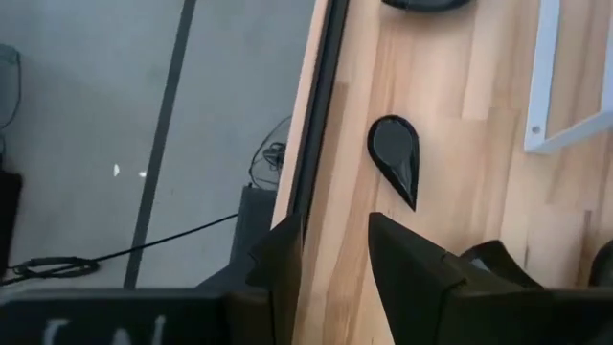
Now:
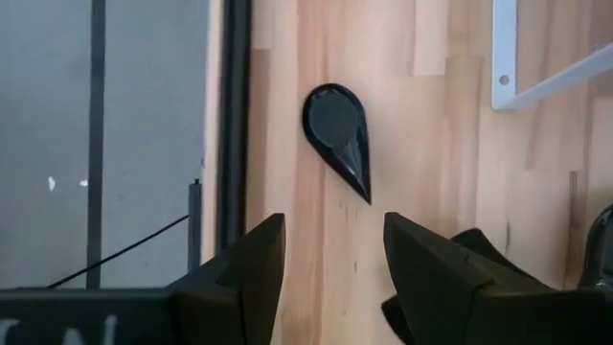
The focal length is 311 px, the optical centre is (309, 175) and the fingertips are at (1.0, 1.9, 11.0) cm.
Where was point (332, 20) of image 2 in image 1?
[401, 68]
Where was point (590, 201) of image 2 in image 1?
[601, 236]
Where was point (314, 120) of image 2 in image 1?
[377, 141]
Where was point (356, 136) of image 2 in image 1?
[409, 158]
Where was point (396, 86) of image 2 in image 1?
[446, 124]
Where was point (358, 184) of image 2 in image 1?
[407, 196]
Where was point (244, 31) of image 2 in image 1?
[333, 67]
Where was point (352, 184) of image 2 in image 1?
[403, 195]
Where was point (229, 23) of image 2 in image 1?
[322, 58]
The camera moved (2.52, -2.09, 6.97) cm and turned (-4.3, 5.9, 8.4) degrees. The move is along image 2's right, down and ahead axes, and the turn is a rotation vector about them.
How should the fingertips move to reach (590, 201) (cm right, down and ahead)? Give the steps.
In image 1: (601, 236)
Lens distortion: small
Corrected for the turn = (601, 236) rotated by (4.3, -5.9, -8.4) degrees = (548, 171)
Disparity in x = 548 − 590 = -42 px
Pixels from centre = 548 − 309 = 239 px
Depth = (focal length × move right − pixels from centre × move ahead) ÷ disparity = (311 × 2.52 − 239 × 6.97) ÷ (-42) = (783.72 − 1665.83) ÷ (-42) = -882.11 ÷ (-42) = 21.0 cm
Right of the camera ≈ 19.2 cm
Down from the camera ≈ 1.8 cm
From the fingertips = (right, down, depth) − fingertips = (19.2, 1.8, 21.0) − (1.0, 1.9, 11.0) = (18.2, -0.1, 10.0) cm
Is that point where the fingertips would close? no
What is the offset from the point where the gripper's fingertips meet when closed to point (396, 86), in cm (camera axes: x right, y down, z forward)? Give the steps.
In image 1: (446, 124)
Lens distortion: small
Corrected for the turn = (446, 124) rotated by (4.3, -5.9, -8.4) degrees = (401, 85)
Disparity in x = 401 − 396 = 5 px, too small to triangulate
Depth ≈ 23.6 cm
Right of the camera = (x − centre x) × depth ÷ focal length = (396 − 309) × 23.6 ÷ 311 = 6.6 cm
Down from the camera = (y − centre y) × depth ÷ focal length = (86 − 175) × 23.6 ÷ 311 = -6.8 cm
From the fingertips = (right, down, depth) − fingertips = (6.6, -6.8, 23.6) − (1.0, 1.9, 11.0) = (5.6, -8.7, 12.6) cm
Is that point where the fingertips would close? no
